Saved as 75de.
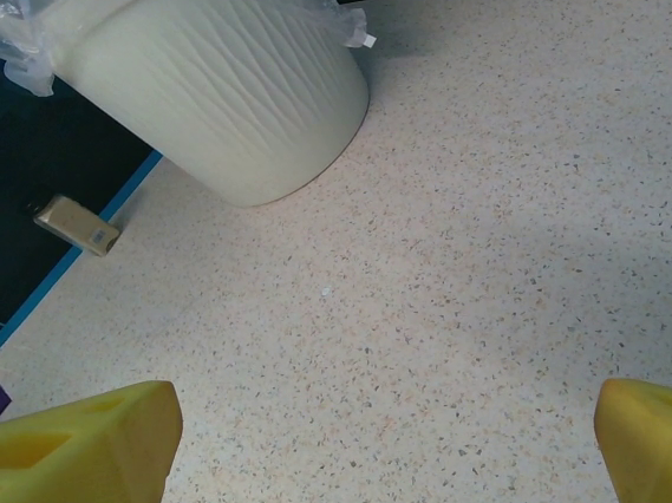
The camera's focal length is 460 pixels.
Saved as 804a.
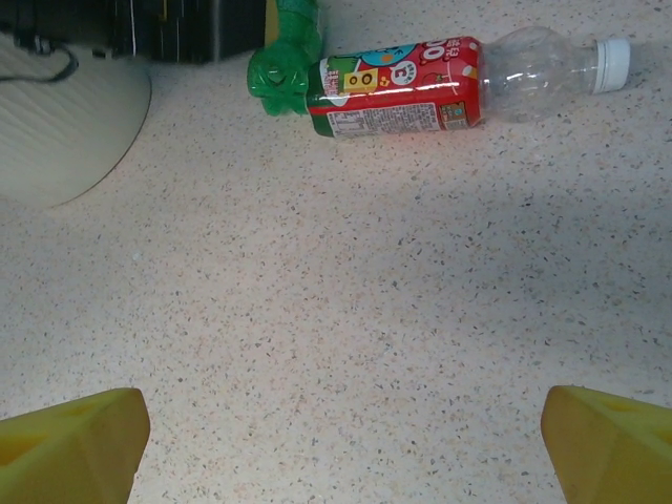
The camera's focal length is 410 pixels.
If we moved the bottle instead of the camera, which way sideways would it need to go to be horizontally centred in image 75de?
right

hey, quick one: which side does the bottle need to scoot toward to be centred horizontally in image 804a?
left

